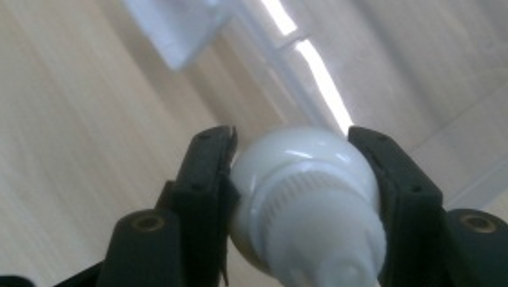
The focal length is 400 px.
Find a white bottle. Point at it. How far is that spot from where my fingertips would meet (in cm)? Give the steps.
Where the fingertips would meet: at (282, 153), depth ≈ 11.2 cm
White bottle: at (307, 227), depth ≈ 6.8 cm
Ahead = object depth - fingertip depth = 6.8 - 11.2 = -4.4 cm
Right of the fingertips ≈ 0.1 cm
Down from the fingertips ≈ 1.0 cm
Distance = sqrt(ahead^2 + right^2 + down^2) = sqrt((-4.4)^2 + 0.1^2 + 1.0^2) = 4.5 cm
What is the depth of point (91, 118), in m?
0.252
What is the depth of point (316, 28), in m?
0.263
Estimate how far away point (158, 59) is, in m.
0.256
